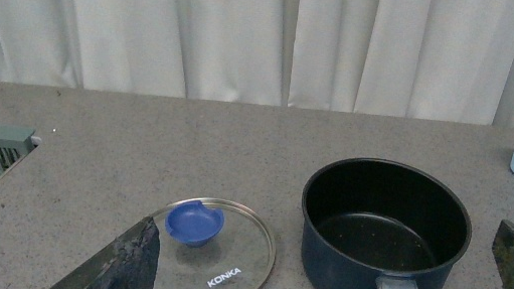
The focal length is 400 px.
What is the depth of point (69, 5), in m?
0.694
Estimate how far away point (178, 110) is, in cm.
72.2
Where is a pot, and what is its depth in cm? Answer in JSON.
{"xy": [385, 233], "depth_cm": 48.0}
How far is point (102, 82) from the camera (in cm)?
76.0
